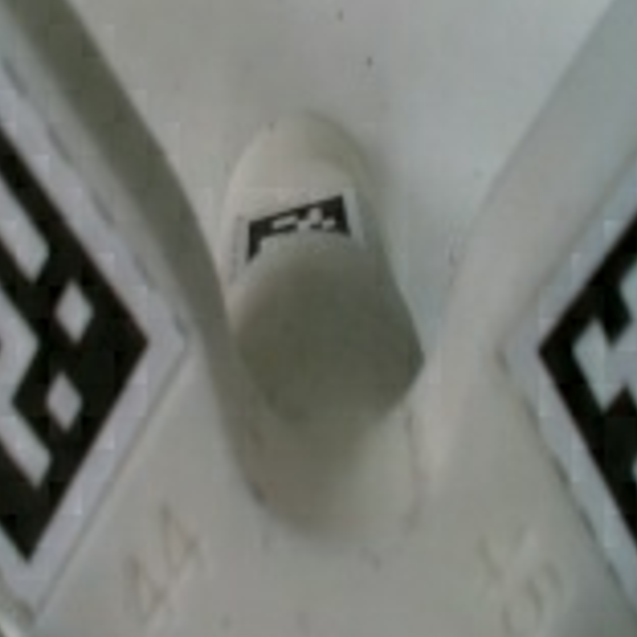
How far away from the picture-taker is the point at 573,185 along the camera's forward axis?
0.051m

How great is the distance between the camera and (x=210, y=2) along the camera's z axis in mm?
135

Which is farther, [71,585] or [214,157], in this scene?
[214,157]

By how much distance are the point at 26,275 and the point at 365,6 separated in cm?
10.1

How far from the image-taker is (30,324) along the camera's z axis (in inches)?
1.94

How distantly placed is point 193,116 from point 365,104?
3.7 cm

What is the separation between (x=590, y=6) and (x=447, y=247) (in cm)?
4.0

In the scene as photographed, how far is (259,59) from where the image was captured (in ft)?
0.452

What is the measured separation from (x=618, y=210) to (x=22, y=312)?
4.6 centimetres

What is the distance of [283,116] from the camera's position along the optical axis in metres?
0.141

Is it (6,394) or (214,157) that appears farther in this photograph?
(214,157)

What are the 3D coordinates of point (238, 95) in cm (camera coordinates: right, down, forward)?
(-1.7, -2.7, 13.9)

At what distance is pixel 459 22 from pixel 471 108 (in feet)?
0.036

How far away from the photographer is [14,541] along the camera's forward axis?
5.3cm

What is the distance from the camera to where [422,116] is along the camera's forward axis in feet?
0.469

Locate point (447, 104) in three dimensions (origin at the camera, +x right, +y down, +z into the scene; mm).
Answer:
(28, -26, 143)

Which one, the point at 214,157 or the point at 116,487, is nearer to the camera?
the point at 116,487

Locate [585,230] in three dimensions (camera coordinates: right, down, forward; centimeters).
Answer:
(2.1, -0.4, 5.1)

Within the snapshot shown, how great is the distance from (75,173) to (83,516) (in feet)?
0.055

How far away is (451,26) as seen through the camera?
0.456 feet

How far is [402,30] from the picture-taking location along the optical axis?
13.9cm
